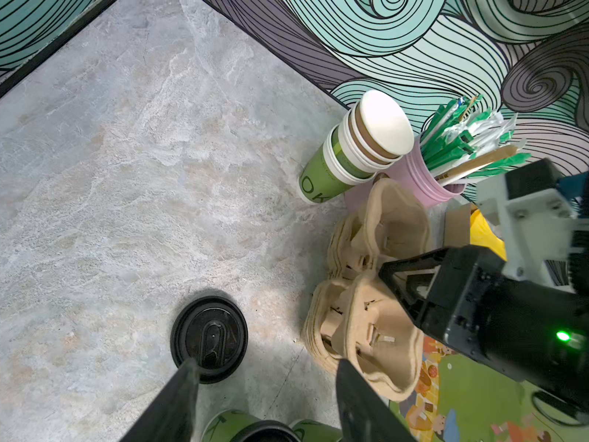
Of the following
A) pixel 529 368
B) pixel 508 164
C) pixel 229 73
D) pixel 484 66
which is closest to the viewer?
pixel 529 368

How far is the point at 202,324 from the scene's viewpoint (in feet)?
0.879

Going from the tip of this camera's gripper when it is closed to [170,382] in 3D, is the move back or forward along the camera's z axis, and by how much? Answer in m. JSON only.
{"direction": "back", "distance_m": 0.021}

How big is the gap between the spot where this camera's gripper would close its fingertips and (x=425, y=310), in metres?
0.141

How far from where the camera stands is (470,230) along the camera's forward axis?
0.584 m

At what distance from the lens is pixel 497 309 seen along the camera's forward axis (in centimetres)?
17.7

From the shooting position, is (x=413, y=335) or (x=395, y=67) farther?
(x=395, y=67)

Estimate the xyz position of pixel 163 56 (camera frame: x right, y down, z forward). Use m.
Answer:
(-0.218, -0.254, 0.393)

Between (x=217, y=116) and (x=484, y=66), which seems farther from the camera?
(x=484, y=66)

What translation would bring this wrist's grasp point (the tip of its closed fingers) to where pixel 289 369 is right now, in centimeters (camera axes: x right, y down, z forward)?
(0.4, 13.6, 24.1)

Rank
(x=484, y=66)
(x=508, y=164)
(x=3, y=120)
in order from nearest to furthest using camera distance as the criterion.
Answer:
(x=3, y=120) → (x=508, y=164) → (x=484, y=66)

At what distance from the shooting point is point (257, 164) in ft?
1.374

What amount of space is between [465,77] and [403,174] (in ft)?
1.069

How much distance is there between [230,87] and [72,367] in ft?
1.436

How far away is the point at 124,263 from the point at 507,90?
0.754 meters

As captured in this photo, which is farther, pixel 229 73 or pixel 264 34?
pixel 264 34

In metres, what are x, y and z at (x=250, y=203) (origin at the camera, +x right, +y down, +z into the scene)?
(-0.071, -0.024, 0.386)

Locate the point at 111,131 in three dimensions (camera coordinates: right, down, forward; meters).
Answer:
(-0.248, -0.113, 0.312)

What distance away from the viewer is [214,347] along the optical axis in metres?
0.267

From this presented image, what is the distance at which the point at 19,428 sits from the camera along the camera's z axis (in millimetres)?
189

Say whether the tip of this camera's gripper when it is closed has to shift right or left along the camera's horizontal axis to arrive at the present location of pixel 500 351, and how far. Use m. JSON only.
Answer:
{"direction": "right", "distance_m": 0.137}

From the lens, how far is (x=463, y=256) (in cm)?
18.5

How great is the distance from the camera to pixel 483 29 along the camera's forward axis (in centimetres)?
49.3

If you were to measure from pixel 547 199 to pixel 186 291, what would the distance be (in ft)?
1.117

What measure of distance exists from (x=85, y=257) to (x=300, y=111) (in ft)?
1.438

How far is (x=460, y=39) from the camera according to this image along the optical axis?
1.670 feet

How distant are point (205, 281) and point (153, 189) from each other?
0.137 meters
